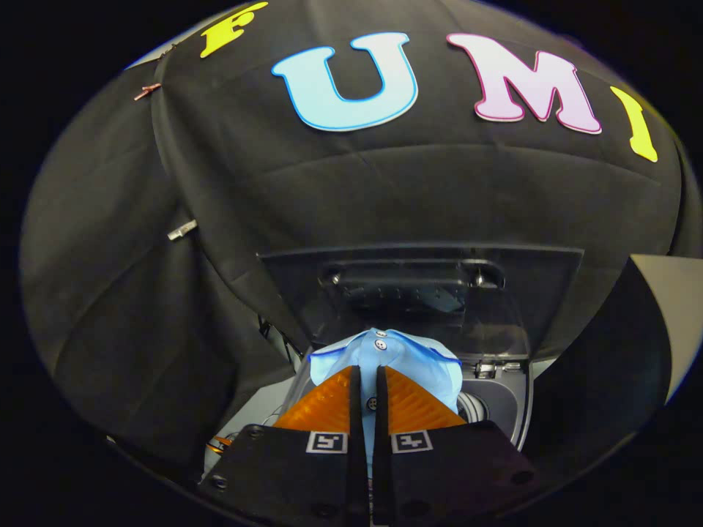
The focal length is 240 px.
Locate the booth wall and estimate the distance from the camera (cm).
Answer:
(188, 293), 70.1 cm

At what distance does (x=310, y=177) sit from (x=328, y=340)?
0.439 metres

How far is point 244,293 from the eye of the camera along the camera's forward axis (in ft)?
2.835

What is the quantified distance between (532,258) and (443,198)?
381 mm

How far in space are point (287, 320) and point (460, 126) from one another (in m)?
0.986

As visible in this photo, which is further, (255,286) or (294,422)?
(255,286)

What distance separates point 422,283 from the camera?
9.39 inches

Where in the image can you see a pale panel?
(682, 307)

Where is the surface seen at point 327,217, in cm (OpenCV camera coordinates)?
(-6.5, -14.1, 63.4)

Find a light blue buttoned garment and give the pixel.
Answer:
(384, 353)

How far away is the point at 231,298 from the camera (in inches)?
34.41

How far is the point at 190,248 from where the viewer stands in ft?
2.291

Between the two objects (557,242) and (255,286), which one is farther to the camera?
(255,286)

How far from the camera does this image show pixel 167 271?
0.627m

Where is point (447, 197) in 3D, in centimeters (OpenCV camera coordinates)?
(22.3, -18.3, 51.9)

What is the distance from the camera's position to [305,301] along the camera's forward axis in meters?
0.338

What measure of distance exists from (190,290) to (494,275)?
87.6 cm

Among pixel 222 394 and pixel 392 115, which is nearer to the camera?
pixel 392 115

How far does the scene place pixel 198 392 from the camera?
26.85 inches

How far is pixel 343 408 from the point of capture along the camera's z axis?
9.2 cm
